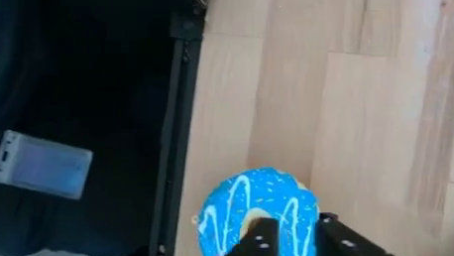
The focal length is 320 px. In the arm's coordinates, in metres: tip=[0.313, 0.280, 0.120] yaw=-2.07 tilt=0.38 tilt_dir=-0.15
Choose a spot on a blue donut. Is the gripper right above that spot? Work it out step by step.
Blue donut: at (262, 192)
Going straight down, the gripper lands at: (302, 200)
Offset right in the picture ~ -0.025 m
Offset up in the picture ~ 0.004 m
Picture right, in the arm's axes = (cos(yaw), sin(yaw)) = (cos(-2.07), sin(-2.07)) = (-0.479, -0.878)
Picture up, in the arm's axes = (-sin(yaw), cos(yaw)) = (0.878, -0.479)
Move = offset right * picture right + offset up * picture up = -0.025 * (-0.479, -0.878) + 0.004 * (0.878, -0.479) = (0.015, 0.020) m
Goal = tip + move = (0.313, 0.280) + (0.015, 0.020) = (0.328, 0.300) m
Length of the move = sqrt(0.015**2 + 0.020**2) = 0.025 m
Lined up (within 0.02 m)? 0.025 >= 0.02, so no
